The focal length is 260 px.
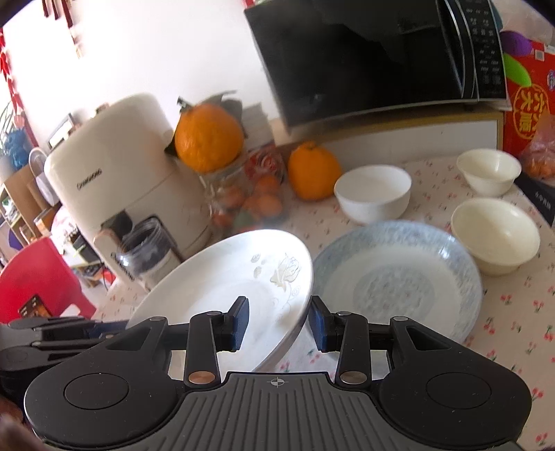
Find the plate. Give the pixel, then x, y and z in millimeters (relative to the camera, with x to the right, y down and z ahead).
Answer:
(225, 278), at (-41, 30, 198)

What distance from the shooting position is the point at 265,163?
1.529 feet

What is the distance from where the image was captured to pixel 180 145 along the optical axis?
317 mm

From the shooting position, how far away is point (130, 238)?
1.052 ft

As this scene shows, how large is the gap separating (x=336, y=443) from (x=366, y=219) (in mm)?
316

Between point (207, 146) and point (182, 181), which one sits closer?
point (207, 146)

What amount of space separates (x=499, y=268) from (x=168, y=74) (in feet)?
2.782

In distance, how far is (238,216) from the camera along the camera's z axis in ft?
1.288

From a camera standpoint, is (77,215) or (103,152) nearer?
(103,152)

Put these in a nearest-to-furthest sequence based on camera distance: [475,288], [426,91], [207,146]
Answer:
[475,288] → [207,146] → [426,91]

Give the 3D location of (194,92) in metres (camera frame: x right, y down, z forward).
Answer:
(-0.237, -0.417, 0.624)

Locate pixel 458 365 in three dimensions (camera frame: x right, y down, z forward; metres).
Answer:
(0.050, 0.035, 0.052)

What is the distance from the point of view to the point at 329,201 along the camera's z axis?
42.6 cm

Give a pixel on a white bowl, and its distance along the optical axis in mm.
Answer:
(373, 194), 382 mm

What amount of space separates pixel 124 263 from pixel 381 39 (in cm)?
50.7

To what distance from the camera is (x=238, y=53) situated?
532 mm

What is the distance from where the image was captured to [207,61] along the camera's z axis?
55.6 centimetres

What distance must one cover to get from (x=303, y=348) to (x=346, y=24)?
46.3 centimetres

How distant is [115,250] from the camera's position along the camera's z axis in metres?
0.309

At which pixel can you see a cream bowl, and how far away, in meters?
[489,172], 0.322 meters
